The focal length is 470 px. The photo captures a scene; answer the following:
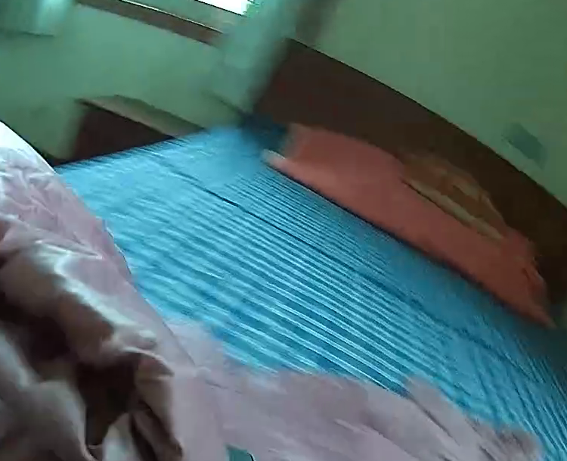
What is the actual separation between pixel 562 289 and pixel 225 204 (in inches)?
63.54

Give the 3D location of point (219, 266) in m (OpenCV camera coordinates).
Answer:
(-0.073, 0.041, 0.530)

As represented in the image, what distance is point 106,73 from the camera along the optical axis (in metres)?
1.818

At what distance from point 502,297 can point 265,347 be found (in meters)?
1.082

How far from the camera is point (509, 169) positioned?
5.548 feet

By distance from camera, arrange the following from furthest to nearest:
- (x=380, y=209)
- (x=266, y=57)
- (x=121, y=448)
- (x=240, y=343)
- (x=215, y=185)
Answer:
(x=266, y=57)
(x=380, y=209)
(x=215, y=185)
(x=240, y=343)
(x=121, y=448)

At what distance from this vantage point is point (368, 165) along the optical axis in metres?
1.474

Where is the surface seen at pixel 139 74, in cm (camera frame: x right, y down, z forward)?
(-56.3, -66.5, 181.0)

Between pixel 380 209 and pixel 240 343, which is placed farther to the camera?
pixel 380 209

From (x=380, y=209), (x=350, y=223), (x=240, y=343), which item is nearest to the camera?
(x=240, y=343)

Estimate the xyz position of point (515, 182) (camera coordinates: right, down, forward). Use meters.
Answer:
(0.932, -0.213, 1.692)

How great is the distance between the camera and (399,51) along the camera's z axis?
5.607 ft

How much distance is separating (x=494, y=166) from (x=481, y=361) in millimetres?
1190

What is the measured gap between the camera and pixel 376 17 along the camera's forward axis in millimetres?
1690

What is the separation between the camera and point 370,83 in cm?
169.2

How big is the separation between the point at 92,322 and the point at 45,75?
7.073ft

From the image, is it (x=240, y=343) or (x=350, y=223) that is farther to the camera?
(x=350, y=223)

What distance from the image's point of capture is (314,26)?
1.725 meters

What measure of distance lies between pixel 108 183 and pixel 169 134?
0.927m

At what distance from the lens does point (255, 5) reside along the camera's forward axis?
155.9 centimetres

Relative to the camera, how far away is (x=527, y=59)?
64.55 inches

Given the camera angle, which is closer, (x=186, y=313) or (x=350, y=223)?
(x=186, y=313)

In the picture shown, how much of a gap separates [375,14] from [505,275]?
41.83 inches
